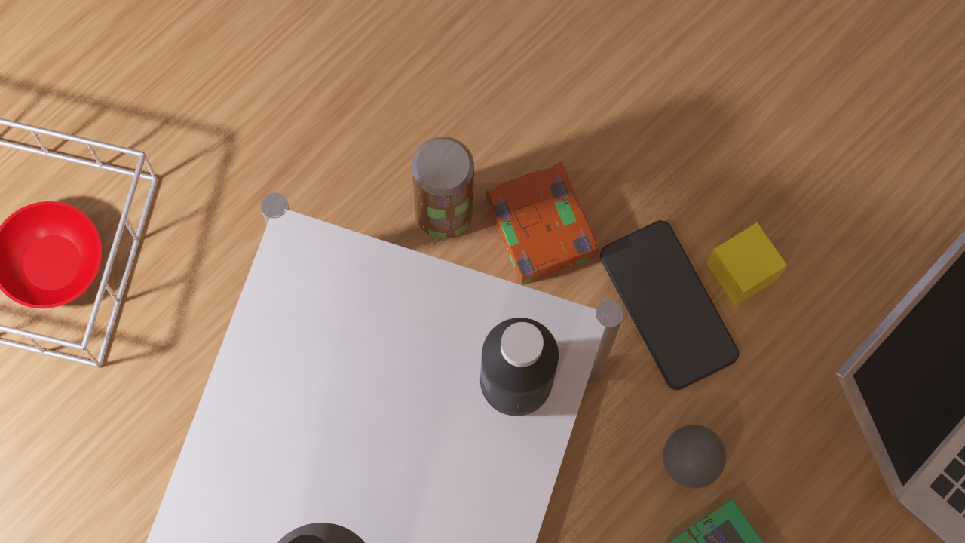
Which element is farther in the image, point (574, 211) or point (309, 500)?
point (574, 211)

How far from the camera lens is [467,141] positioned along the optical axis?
66.13 inches

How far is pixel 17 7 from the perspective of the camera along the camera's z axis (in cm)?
170.9

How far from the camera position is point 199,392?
1.61 meters

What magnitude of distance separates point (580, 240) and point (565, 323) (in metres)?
0.22

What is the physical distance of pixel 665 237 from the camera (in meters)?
1.65

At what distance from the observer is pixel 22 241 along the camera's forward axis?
1.64m

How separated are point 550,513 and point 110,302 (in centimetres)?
43.8

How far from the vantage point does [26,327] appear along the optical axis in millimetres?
1625

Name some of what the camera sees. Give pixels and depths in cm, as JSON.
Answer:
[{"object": "can", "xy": [443, 187], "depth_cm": 152.6}, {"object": "bottle", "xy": [518, 366], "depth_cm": 129.5}]

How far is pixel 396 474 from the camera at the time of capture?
4.558ft

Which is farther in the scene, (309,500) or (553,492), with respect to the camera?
(553,492)

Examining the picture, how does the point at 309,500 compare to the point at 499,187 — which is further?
the point at 499,187

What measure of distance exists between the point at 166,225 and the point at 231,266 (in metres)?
0.07

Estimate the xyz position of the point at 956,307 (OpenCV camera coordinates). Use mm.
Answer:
(395, 30, 1511)

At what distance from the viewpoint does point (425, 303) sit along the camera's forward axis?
4.680ft

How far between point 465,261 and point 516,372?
356mm

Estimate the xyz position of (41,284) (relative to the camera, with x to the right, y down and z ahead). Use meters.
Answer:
(-0.397, 0.012, 1.632)
